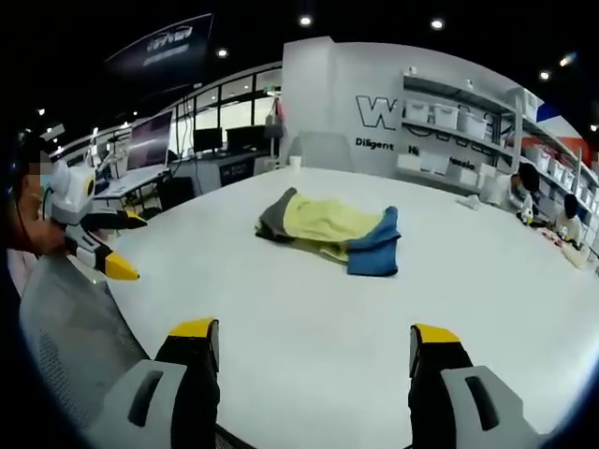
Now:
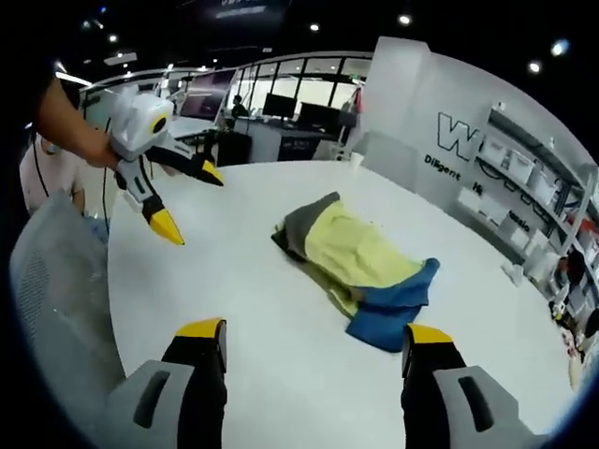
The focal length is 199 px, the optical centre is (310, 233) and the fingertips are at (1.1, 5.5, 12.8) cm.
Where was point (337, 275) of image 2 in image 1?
[321, 239]
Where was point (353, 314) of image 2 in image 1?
[346, 260]
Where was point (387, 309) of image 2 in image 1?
[371, 247]
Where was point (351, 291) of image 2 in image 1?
[338, 244]
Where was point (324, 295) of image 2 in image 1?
[316, 257]
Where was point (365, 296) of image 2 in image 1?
[350, 244]
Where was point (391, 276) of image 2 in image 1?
[363, 228]
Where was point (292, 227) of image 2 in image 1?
[269, 221]
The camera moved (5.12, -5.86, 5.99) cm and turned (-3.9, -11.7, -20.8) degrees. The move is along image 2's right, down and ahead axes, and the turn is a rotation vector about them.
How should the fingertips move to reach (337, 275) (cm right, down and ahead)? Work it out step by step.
Match in image 1: (321, 239)
Lens distortion: small
Without the rotation = (321, 239) rotated by (3.9, 11.7, 20.8) degrees = (361, 237)
Parallax in y = 237 - 275 = -38 px
Pixels from centre = 237 - 233 = 4 px
Depth = (focal length * move down - pixels from centre * move ahead) / parallax = (199 * (-5.86) - 4 * 5.99) / (-38) = (-1166.14 - 23.96) / (-38) = -1190.1 / (-38) = 31.3 cm
Right of the camera ≈ 4.3 cm
Down from the camera ≈ 6.8 cm
Offset = (right, down, depth) - fingertips = (4.3, 6.8, 31.3) - (1.1, 5.5, 12.8) = (3.2, 1.3, 18.5) cm
Between the fingers? no
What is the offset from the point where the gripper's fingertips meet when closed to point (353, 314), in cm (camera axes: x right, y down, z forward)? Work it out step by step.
Match in image 1: (346, 260)
Lens distortion: too large to triangulate
Depth by eye ≈ 25.6 cm
Right of the camera ≈ 5.9 cm
Down from the camera ≈ 11.4 cm
Offset = (right, down, depth) - fingertips = (5.9, 11.4, 25.6) - (1.1, 5.5, 12.8) = (4.8, 5.9, 12.8) cm
Between the fingers? no
